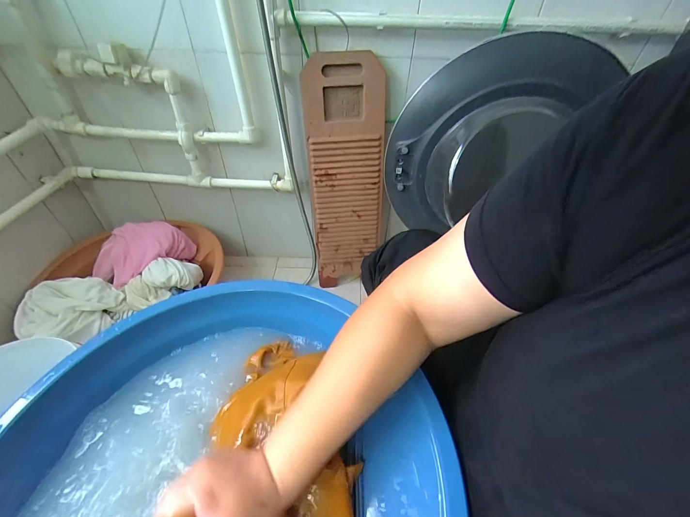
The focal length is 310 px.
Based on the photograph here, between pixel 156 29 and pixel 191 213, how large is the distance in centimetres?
49.3

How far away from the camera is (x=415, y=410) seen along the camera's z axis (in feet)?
1.079

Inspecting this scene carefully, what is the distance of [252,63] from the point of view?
0.719 m

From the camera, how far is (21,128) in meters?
0.793

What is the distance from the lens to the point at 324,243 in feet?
2.982

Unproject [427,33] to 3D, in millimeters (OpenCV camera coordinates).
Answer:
(174, -475, 647)

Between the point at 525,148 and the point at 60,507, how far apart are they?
0.826m

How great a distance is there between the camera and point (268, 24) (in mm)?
625

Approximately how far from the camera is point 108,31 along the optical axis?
2.348 ft

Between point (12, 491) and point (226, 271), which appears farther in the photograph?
point (226, 271)

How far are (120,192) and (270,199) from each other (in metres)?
0.486

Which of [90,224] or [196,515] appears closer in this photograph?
[196,515]

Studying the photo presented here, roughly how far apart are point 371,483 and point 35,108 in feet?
3.752

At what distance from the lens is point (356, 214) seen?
0.872m

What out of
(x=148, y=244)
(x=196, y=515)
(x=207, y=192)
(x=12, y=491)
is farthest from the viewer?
(x=207, y=192)

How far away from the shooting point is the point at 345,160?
2.559 feet

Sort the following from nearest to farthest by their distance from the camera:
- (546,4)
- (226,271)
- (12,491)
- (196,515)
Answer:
1. (196,515)
2. (12,491)
3. (546,4)
4. (226,271)

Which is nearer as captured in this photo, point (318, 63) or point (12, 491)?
point (12, 491)

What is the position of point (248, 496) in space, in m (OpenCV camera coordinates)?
(-0.076, 0.187, 0.241)

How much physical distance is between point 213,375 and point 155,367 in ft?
0.291

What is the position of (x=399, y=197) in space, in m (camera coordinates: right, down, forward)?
(0.124, -0.139, 0.698)

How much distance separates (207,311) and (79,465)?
8.53 inches

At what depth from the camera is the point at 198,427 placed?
396 millimetres
